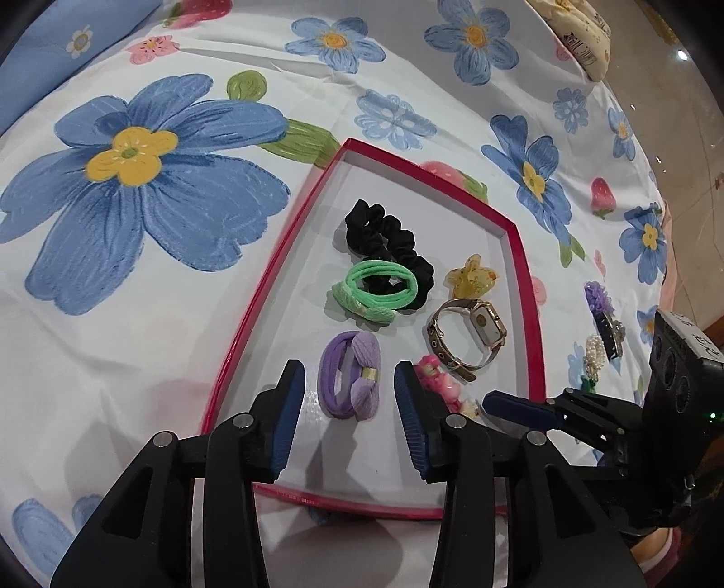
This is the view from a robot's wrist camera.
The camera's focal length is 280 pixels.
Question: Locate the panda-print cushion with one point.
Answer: I can't spot any panda-print cushion.

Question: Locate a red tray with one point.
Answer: (527, 276)

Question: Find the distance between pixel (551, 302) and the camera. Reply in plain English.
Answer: About 28.5 cm from the camera.

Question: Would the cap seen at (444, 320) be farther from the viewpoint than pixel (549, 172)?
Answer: I can't find the cap in this picture.

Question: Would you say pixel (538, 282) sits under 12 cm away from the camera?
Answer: no

